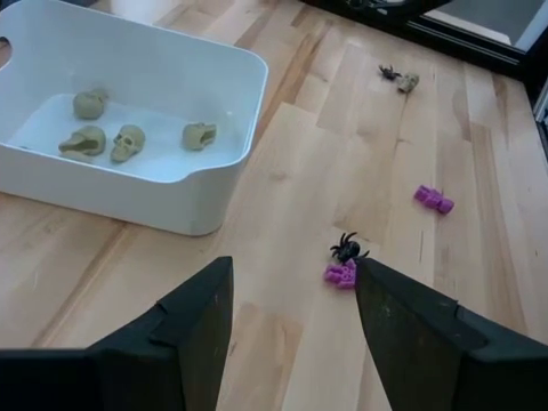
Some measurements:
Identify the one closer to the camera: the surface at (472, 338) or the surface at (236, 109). the surface at (472, 338)
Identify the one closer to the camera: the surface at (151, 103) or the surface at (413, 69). the surface at (151, 103)
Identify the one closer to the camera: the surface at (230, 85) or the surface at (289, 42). the surface at (230, 85)
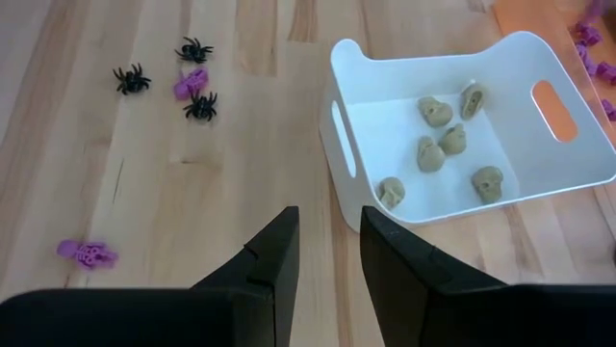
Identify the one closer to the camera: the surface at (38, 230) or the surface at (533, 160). the surface at (38, 230)
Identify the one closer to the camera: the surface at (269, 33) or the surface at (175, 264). the surface at (175, 264)
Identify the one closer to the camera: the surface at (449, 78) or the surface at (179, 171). the surface at (179, 171)
